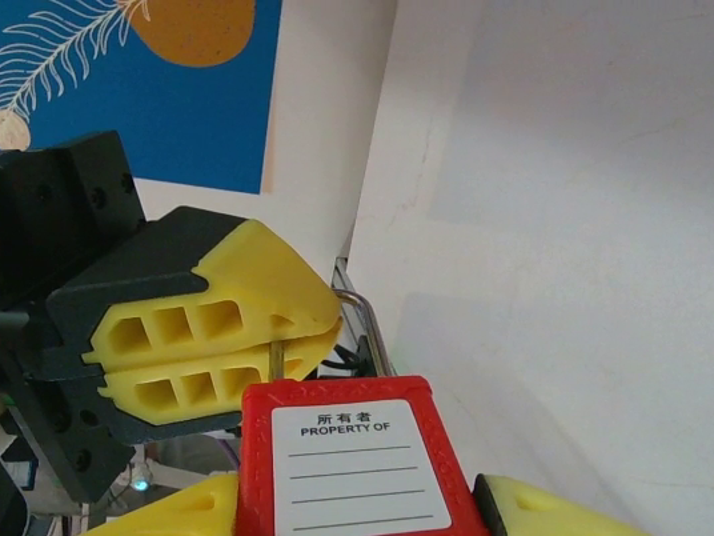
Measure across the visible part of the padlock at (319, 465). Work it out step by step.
Real size ≈ 3.5 cm
Edge pixels: (241, 465), (457, 465)
Size in the image = 457 - 241 = 216 px
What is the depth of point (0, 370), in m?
0.141
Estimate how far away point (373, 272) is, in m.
0.611
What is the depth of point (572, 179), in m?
0.276
